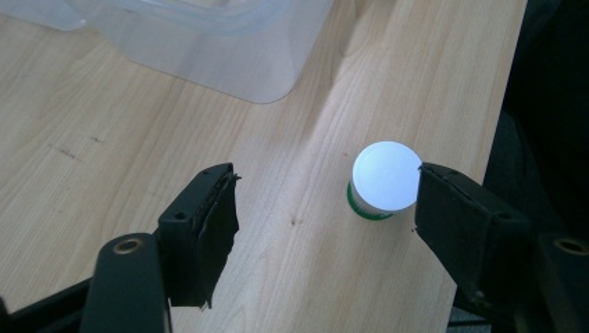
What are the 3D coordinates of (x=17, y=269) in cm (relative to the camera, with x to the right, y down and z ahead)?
(-21.2, 7.9, 22.9)

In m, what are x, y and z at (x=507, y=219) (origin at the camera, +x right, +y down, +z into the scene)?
(0.047, 0.012, 0.067)

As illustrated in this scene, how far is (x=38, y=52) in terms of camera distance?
0.285 meters

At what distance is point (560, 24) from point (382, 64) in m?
0.188

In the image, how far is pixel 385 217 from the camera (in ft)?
0.663

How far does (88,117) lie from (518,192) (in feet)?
1.321

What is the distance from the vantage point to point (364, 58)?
0.814 ft

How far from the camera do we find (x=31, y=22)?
0.973ft

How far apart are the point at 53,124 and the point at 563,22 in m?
0.471

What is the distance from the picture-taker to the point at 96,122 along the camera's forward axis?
257 mm

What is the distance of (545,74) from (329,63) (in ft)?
0.666

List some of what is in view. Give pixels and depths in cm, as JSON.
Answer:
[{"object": "jar", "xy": [382, 179], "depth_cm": 16.8}]

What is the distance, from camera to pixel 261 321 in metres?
0.202

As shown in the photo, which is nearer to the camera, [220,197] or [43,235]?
[220,197]

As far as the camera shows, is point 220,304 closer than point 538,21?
Yes

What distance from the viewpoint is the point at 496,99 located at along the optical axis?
228 mm

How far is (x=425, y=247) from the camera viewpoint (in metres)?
0.204

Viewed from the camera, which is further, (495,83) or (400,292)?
(495,83)
